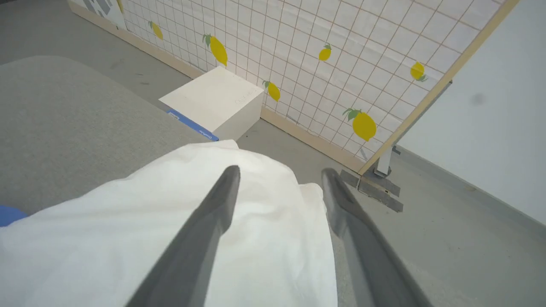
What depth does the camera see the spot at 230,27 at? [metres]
0.685 m
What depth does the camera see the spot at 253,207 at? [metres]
0.265 m
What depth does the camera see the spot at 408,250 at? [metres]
0.698 m
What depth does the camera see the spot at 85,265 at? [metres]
0.189 m
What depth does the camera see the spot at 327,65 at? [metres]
0.605 m
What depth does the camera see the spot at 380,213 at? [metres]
0.758 m
